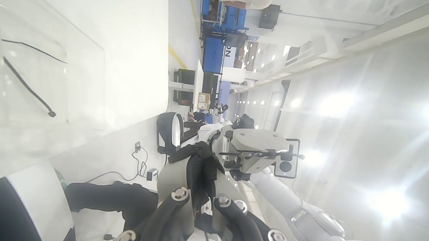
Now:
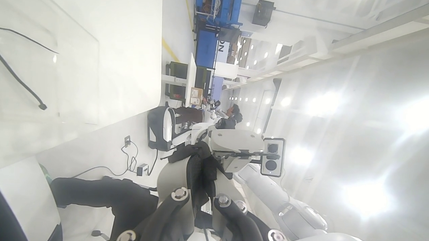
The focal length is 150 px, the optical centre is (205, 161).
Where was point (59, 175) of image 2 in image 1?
[74, 180]
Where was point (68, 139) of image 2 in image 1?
[77, 145]
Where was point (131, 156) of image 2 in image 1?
[141, 161]
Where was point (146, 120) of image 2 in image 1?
[155, 126]
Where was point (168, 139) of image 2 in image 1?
[177, 144]
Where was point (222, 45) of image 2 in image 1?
[228, 50]
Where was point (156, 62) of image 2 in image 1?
[163, 69]
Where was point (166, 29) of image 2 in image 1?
[173, 38]
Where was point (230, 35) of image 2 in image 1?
[237, 40]
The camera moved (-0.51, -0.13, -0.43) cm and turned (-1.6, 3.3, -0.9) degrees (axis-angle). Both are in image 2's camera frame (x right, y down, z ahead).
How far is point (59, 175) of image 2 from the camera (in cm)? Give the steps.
In image 1: (74, 180)
Lens distortion: small
Without the rotation = (74, 180) rotated by (1.6, -3.3, 0.9) degrees = (58, 174)
Shift in x = 58 − 59 = -1 px, too small to triangulate
Depth by eye ≈ 93.9 cm
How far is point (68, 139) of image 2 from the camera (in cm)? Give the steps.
In image 1: (77, 145)
Lens distortion: small
Without the rotation = (77, 145) rotated by (1.6, -3.3, 0.9) degrees = (61, 138)
Shift in x = 61 − 68 = -7 px, too small to triangulate
Depth by eye ≈ 19.0 cm
